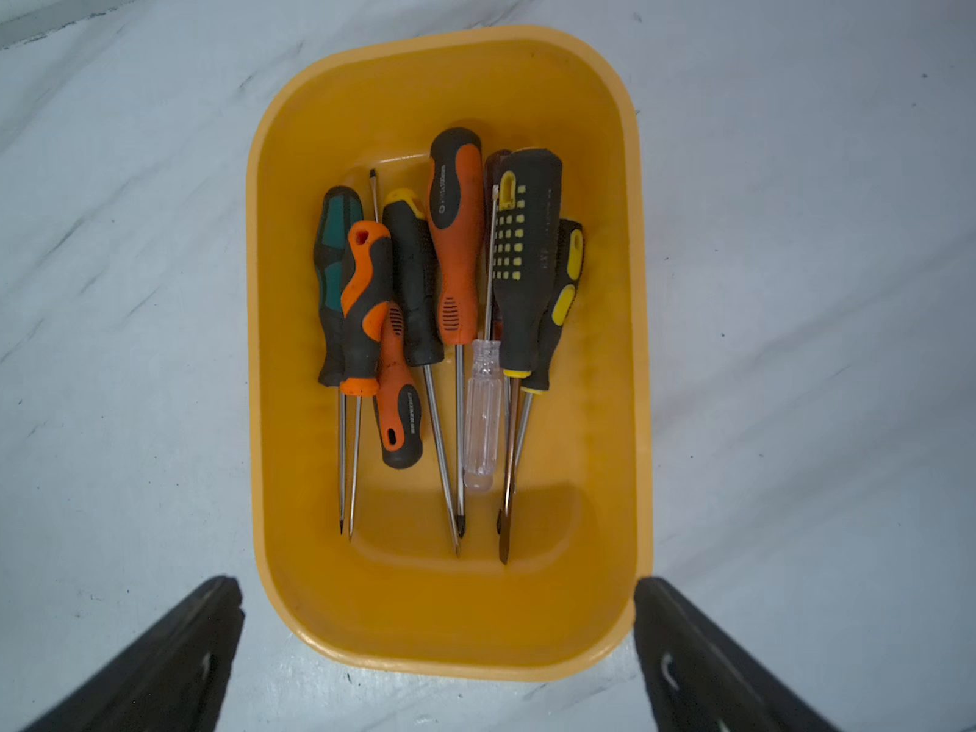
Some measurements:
The distance from the fingertips to the box located at (443, 639) is 104 millimetres.
